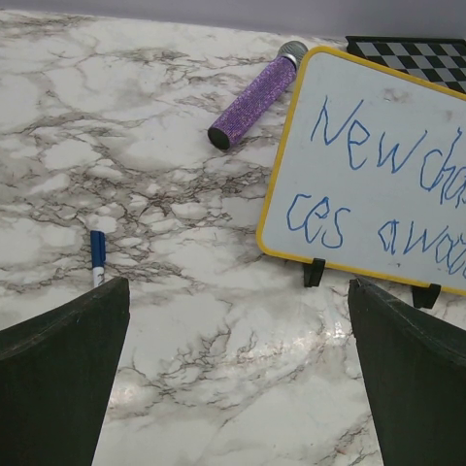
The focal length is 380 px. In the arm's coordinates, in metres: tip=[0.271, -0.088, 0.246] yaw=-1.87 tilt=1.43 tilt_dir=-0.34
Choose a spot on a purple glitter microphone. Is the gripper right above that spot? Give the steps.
Purple glitter microphone: at (228, 130)
Spot straight below the gripper: (177, 389)
Error right in the picture ≈ 0.025 m
Error up in the picture ≈ 0.288 m
Picture right, in the arm's axes = (cos(yaw), sin(yaw)) = (cos(-1.87), sin(-1.87)) = (-0.295, -0.956)
Picture up, in the arm's axes = (-sin(yaw), cos(yaw)) = (0.956, -0.295)
Move = error right * picture right + error up * picture up = 0.025 * (-0.295, -0.956) + 0.288 * (0.956, -0.295) = (0.268, -0.109) m
New position = tip + move = (0.271, -0.088) + (0.268, -0.109) = (0.539, -0.197) m
Length of the move = sqrt(0.268^2 + (-0.109)^2) = 0.289 m
Lined up (within 0.02 m)? 0.289 >= 0.02, so no
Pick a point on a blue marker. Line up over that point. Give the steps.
Blue marker: at (96, 237)
Spot straight below the gripper: (177, 389)
Error right in the picture ≈ -0.095 m
Error up in the picture ≈ 0.134 m
Picture right, in the arm's axes = (cos(yaw), sin(yaw)) = (cos(-1.87), sin(-1.87)) = (-0.295, -0.956)
Picture up, in the arm's axes = (-sin(yaw), cos(yaw)) = (0.956, -0.295)
Move = error right * picture right + error up * picture up = -0.095 * (-0.295, -0.956) + 0.134 * (0.956, -0.295) = (0.156, 0.051) m
New position = tip + move = (0.271, -0.088) + (0.156, 0.051) = (0.427, -0.037) m
Length of the move = sqrt(0.156^2 + 0.051^2) = 0.164 m
Lined up before the move (within 0.02 m)? 0.164 >= 0.02, so no
